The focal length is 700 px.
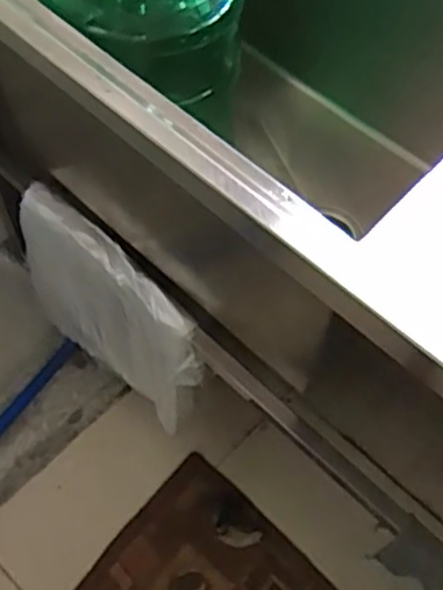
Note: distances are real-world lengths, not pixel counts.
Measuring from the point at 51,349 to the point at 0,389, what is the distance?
111 millimetres

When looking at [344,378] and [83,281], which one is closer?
[83,281]

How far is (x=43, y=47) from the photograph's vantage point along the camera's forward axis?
70.1cm

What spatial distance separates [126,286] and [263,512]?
0.581m

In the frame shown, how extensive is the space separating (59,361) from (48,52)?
74.9cm

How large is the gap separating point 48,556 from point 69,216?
0.607 meters

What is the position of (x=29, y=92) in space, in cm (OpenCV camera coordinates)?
(-30.8, -32.6, 112.6)

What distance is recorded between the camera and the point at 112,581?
1232mm

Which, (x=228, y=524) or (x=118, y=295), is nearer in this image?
(x=118, y=295)

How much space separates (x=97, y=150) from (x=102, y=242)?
28.8 cm

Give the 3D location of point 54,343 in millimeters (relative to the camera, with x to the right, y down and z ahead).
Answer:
(-308, 87, 1342)

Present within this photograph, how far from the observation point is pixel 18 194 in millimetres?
1090

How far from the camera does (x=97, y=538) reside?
4.224 feet

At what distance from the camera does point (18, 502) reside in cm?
129.8

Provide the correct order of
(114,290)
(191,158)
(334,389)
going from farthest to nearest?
(334,389)
(114,290)
(191,158)

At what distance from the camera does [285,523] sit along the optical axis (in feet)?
4.426

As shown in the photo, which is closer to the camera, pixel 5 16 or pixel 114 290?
pixel 5 16

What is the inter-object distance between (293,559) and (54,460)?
458 millimetres

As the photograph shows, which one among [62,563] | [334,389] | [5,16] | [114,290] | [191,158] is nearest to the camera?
[191,158]

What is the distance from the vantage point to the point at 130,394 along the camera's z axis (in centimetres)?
137.7

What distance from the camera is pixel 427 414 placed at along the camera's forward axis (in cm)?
141.6

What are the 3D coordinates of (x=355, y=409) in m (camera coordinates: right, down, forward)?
(0.263, 0.223, 1.395)

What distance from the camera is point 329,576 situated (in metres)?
1.284
